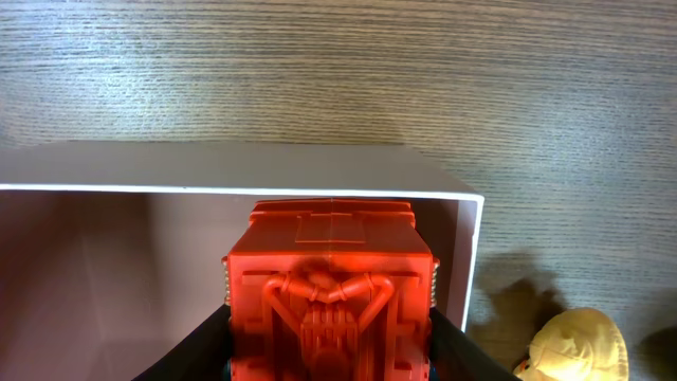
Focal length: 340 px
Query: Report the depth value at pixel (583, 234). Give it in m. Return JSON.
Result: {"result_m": 0.206}
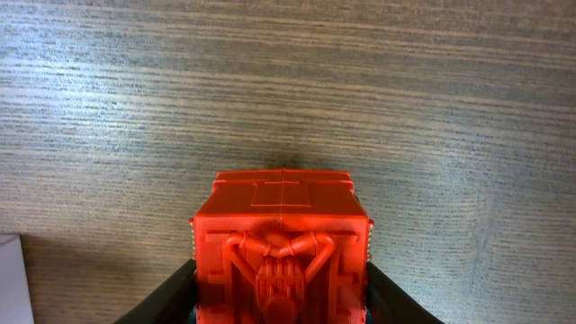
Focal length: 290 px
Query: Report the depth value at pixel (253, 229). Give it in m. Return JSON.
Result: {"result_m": 0.072}
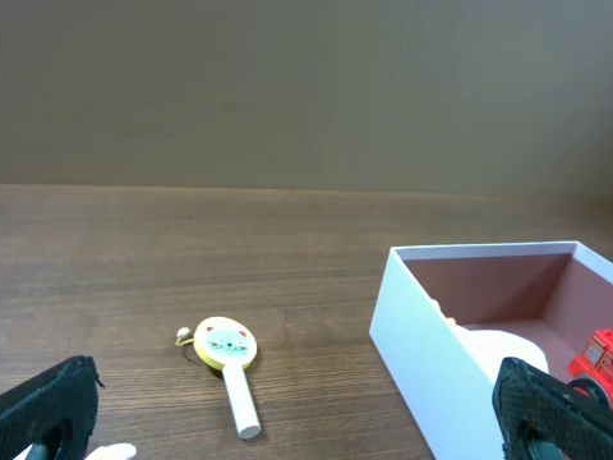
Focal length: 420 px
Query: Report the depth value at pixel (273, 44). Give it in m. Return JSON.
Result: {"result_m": 0.533}
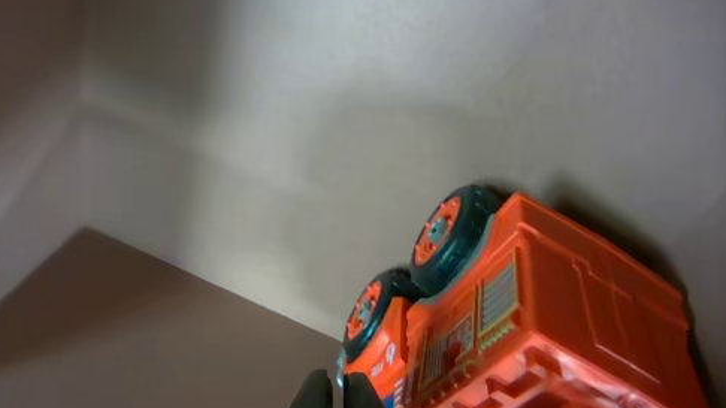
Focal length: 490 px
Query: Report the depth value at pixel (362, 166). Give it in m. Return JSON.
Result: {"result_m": 0.153}
